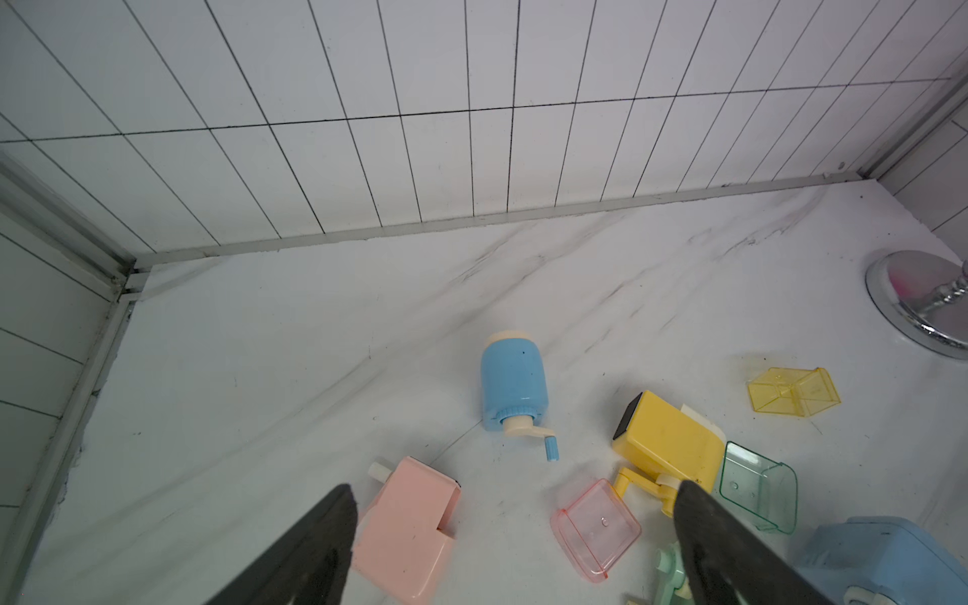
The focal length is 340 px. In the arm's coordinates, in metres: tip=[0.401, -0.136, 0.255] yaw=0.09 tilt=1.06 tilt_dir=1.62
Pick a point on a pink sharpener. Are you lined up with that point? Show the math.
Pink sharpener: at (406, 528)
Spot straight below the gripper: (481, 530)
Gap right in the image ≈ -0.054 m
Gap up in the image ≈ 0.000 m
Image right, in the arm's axes = (cos(yaw), sin(yaw)) = (cos(0.09), sin(0.09)) = (0.996, 0.090)
Image up, in the arm's axes = (-sin(yaw), cos(yaw)) = (-0.090, 0.996)
Move = gap right × image right + gap up × image up = -0.054 × (0.996, 0.090) + 0.000 × (-0.090, 0.996) = (-0.054, -0.005) m
Target = tip + move = (0.401, -0.136) + (-0.054, -0.005) = (0.347, -0.141) m
Distance to move = √((-0.054)² + (-0.005)²) = 0.054 m
Lined up (within 0.02 m)? 0.054 ≥ 0.02, so no
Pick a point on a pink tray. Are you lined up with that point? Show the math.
Pink tray: at (594, 528)
Spot straight below the gripper: (481, 530)
Gap right in the image ≈ 0.089 m
Gap up in the image ≈ 0.001 m
Image right, in the arm's axes = (cos(yaw), sin(yaw)) = (cos(0.09), sin(0.09)) = (0.996, 0.090)
Image up, in the arm's axes = (-sin(yaw), cos(yaw)) = (-0.090, 0.996)
Move = gap right × image right + gap up × image up = 0.089 × (0.996, 0.090) + 0.001 × (-0.090, 0.996) = (0.089, 0.009) m
Target = tip + move = (0.401, -0.136) + (0.089, 0.009) = (0.490, -0.127) m
Distance to move = √(0.089² + 0.009²) = 0.089 m
Lined up (within 0.02 m)? 0.089 ≥ 0.02, so no
